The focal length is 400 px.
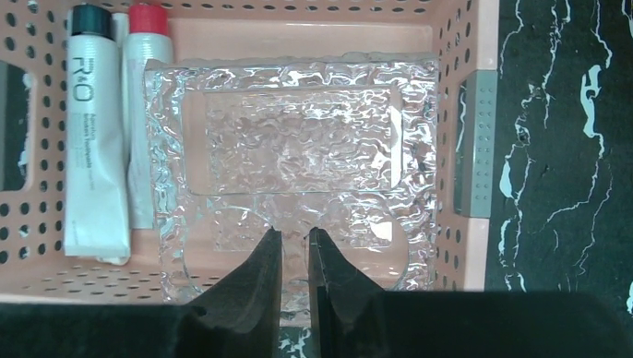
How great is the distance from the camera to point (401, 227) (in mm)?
152

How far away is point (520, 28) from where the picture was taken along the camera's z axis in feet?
0.985

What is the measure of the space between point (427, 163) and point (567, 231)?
215 millimetres

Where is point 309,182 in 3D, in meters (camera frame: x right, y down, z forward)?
(-0.003, 0.001, 0.144)

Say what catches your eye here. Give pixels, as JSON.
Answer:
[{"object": "clear faceted glass cup", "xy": [297, 137]}]

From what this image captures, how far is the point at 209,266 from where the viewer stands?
0.480ft

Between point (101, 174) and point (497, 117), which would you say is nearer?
point (101, 174)

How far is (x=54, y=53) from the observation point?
275mm

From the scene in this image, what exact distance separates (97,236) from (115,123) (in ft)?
0.270

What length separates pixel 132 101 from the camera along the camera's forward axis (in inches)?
10.92

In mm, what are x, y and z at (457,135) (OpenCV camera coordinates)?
(83, -26, 241)

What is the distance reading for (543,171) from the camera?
299mm

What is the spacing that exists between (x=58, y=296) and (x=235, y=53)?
0.201m

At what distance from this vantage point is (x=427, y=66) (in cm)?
13.9

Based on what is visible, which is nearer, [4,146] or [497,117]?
[4,146]

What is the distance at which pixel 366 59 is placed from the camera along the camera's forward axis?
136mm

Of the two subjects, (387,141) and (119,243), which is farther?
(119,243)
